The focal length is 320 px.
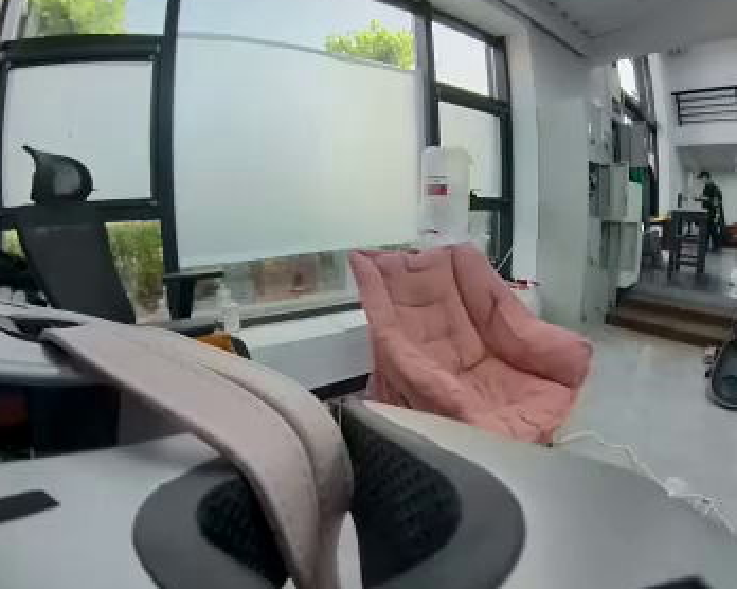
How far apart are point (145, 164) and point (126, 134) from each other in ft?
0.603

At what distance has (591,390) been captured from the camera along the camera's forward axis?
70.74 inches

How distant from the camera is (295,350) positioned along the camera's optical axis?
1.785 m

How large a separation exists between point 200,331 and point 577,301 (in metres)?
2.615

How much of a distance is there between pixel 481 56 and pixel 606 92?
210.7cm

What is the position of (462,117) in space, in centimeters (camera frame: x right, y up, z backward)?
(77.4, 137.6, -227.1)

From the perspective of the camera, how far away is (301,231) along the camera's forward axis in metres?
1.853

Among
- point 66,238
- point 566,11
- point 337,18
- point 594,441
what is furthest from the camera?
point 566,11

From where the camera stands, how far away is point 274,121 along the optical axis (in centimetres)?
160.8

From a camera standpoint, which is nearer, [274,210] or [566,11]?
[274,210]

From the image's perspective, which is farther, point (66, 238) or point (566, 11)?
point (566, 11)

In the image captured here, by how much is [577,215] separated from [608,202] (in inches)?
12.87

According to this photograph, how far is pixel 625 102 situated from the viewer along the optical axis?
364.3 cm

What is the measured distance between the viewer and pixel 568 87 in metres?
2.511

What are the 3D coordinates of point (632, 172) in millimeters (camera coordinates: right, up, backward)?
(2439, 1016, -2377)

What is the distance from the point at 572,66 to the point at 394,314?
339.3 centimetres

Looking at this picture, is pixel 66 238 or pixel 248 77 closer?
pixel 66 238

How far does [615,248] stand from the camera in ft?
8.055

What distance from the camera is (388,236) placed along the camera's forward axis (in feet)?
7.167

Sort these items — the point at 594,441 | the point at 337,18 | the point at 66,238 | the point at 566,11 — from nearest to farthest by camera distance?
the point at 66,238
the point at 594,441
the point at 337,18
the point at 566,11

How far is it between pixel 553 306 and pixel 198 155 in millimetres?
2798

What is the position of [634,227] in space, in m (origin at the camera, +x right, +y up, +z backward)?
(2.275, 0.488, -2.301)

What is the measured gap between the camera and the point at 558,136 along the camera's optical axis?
2.167 meters
